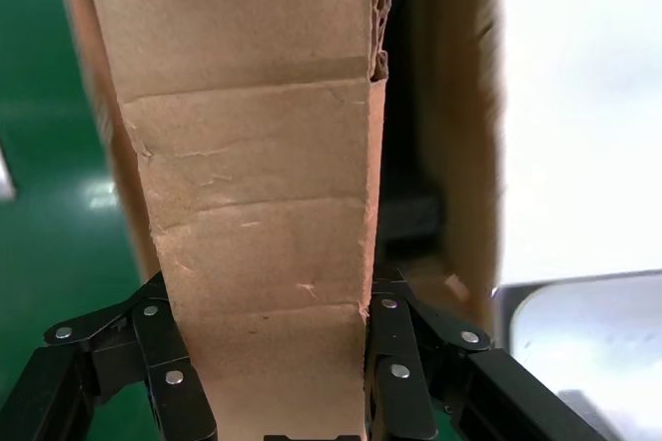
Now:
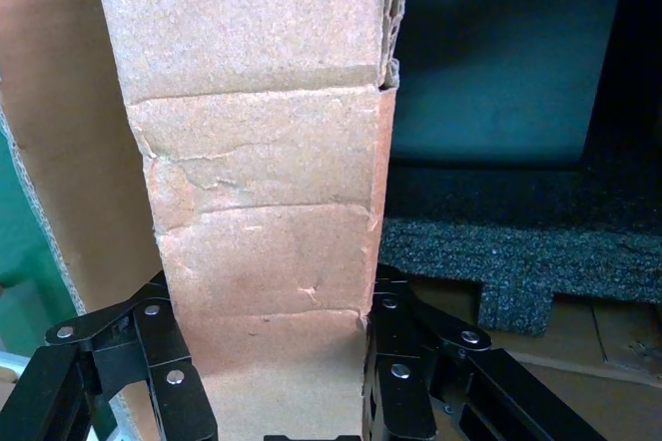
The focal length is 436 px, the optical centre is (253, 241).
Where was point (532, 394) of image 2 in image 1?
on the gripper
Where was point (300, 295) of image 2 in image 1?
moved
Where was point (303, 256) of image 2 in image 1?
moved
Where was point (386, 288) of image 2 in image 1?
on the gripper
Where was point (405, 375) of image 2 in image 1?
on the gripper
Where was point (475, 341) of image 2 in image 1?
on the gripper
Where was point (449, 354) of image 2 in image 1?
on the gripper
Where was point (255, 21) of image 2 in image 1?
moved
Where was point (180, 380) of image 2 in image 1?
on the gripper
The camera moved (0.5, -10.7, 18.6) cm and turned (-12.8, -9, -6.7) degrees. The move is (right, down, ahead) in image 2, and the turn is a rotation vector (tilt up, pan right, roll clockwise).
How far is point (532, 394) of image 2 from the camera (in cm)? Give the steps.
Match in image 1: it moves with the camera, so can't triangulate
Depth ≈ 9.2 cm
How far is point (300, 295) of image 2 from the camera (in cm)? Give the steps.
Match in image 1: it moved, so can't triangulate
Depth ≈ 11.6 cm
